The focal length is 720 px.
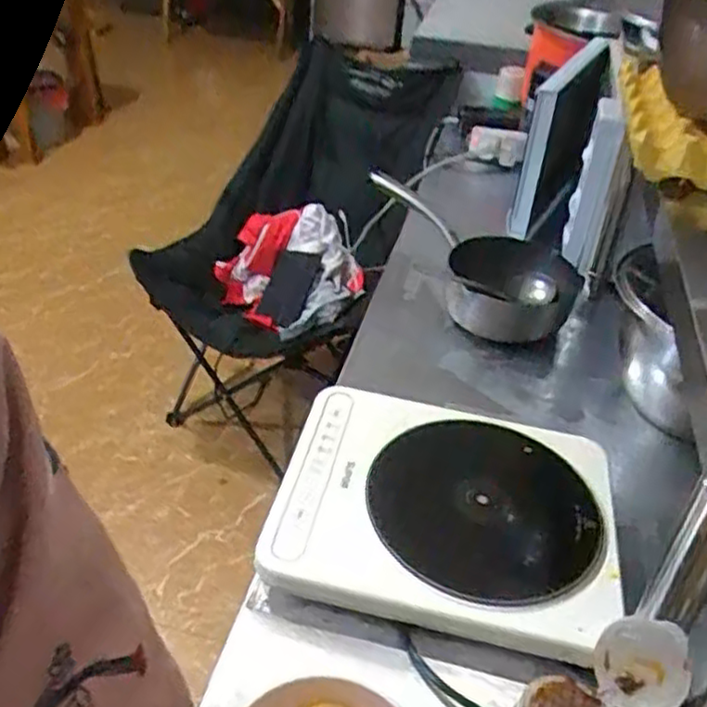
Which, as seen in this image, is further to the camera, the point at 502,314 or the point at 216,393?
the point at 216,393

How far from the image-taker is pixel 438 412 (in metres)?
0.76

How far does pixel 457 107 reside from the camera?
1569mm

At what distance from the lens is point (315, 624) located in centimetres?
60.4

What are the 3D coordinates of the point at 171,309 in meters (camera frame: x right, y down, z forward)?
(-0.406, -0.098, 1.612)

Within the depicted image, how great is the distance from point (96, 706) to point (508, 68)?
4.966ft

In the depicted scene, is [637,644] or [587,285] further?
[587,285]

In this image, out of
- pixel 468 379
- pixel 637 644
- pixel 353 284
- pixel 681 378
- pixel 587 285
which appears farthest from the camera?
pixel 353 284

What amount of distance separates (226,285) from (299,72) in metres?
0.59

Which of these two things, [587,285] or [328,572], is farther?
[587,285]

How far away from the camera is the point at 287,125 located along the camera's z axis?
181.0cm

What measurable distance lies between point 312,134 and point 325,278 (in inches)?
17.11

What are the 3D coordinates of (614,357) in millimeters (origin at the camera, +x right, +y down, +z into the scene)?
(335, 5, 929)

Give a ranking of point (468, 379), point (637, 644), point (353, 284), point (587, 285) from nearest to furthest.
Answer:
1. point (637, 644)
2. point (468, 379)
3. point (587, 285)
4. point (353, 284)

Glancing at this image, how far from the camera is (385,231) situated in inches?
58.74

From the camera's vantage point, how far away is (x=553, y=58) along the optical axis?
4.392 ft

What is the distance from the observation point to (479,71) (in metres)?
1.70

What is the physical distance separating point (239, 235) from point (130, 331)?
62.0 cm

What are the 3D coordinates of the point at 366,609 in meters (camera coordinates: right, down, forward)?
(0.011, 0.209, 0.591)

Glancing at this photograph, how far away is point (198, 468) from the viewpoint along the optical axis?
5.463 feet

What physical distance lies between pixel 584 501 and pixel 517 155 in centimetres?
85.0

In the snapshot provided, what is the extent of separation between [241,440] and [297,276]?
0.41 m

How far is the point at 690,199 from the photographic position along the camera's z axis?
28.30 inches
